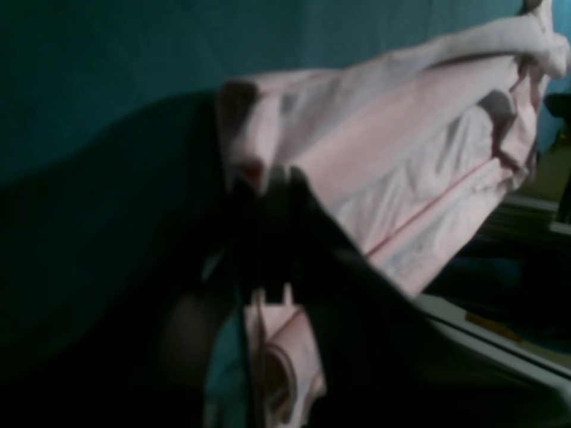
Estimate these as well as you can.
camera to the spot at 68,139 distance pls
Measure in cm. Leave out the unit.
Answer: 8.6
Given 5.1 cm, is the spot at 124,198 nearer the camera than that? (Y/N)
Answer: N
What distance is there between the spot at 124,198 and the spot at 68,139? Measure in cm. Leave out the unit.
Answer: 2.3
